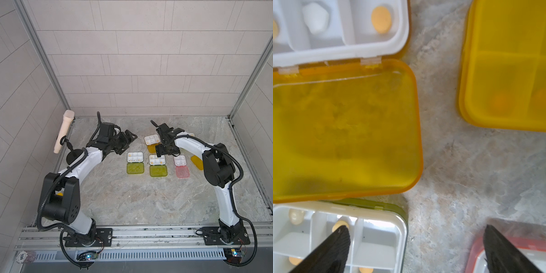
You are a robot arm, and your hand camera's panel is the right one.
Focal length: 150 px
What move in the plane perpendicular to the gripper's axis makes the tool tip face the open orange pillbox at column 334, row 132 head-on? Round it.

You'd go 6 cm left and 5 cm up.

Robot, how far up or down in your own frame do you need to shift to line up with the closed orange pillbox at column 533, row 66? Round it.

About 9 cm up.

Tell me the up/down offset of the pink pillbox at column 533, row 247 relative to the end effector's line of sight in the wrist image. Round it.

Go 3 cm down.

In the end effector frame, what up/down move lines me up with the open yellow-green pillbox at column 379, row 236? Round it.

Nudge it 3 cm down.

